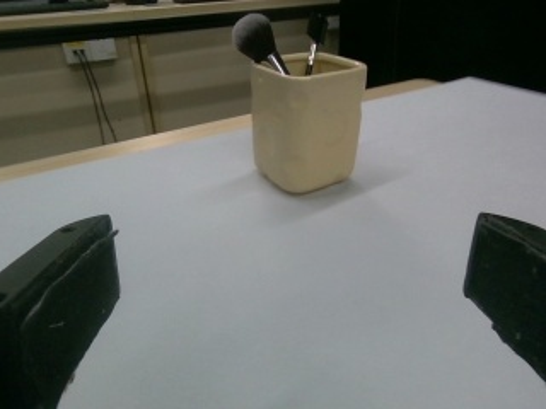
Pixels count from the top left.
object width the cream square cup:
3.7 in
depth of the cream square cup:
11.4 in
